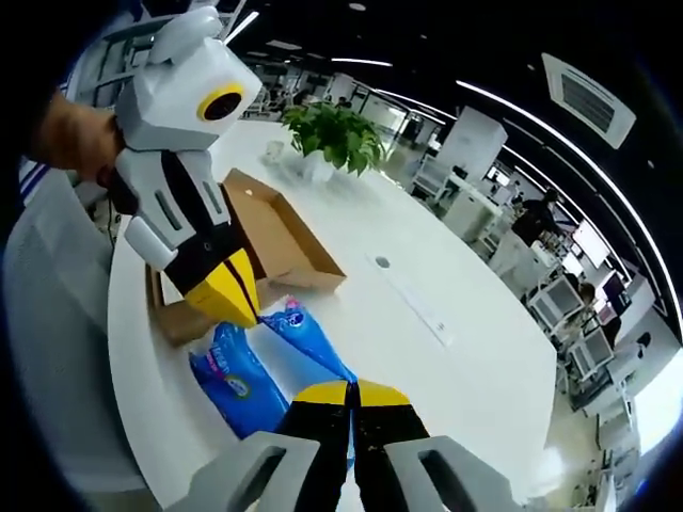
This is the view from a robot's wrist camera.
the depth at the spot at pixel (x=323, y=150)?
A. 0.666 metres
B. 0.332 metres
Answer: A.
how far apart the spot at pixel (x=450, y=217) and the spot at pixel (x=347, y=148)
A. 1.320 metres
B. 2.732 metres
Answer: B.
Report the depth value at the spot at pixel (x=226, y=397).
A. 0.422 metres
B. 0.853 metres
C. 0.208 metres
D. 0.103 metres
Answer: D.
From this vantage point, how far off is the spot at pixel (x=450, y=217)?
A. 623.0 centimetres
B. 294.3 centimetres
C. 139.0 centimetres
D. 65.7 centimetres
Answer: B.
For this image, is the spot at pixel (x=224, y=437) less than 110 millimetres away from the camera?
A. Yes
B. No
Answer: B.
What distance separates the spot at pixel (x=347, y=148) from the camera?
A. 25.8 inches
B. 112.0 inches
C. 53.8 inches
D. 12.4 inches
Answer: A.
